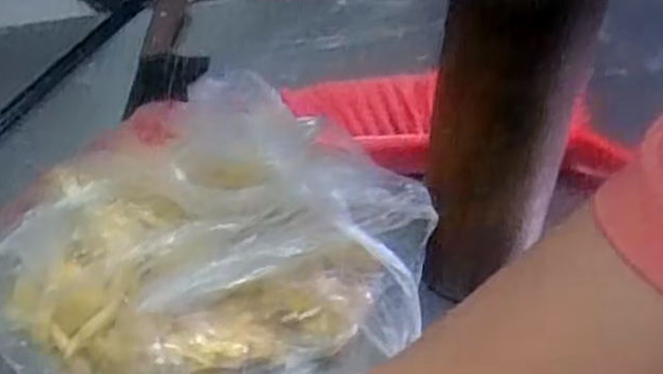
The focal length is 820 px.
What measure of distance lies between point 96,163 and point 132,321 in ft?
0.38

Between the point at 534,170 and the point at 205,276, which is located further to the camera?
the point at 534,170

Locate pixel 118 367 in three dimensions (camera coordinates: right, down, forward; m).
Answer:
(-0.130, 0.110, 0.482)

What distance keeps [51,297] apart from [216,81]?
0.20 meters

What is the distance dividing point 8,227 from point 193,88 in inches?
6.31

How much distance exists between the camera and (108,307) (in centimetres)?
48.0

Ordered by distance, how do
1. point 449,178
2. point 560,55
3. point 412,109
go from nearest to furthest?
point 560,55, point 449,178, point 412,109

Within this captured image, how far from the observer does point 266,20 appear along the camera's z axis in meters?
0.86

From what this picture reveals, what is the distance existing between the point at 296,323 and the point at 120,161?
16.0 centimetres

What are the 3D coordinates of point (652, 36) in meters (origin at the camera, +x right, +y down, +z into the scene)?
(0.275, -0.128, 0.776)

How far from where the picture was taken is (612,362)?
0.24m

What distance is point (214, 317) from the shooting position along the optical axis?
50.7 cm

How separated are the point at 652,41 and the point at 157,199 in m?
0.48

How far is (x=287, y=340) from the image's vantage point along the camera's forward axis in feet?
1.66

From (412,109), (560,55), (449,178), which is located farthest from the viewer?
(412,109)

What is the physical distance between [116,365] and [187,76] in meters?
0.36

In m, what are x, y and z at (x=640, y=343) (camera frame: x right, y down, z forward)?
(0.083, 0.043, 0.234)

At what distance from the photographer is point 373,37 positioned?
0.85 meters

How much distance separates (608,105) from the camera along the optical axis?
0.80 meters

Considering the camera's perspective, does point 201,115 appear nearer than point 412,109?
Yes

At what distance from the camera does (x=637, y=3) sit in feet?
2.45

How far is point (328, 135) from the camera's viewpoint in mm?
525
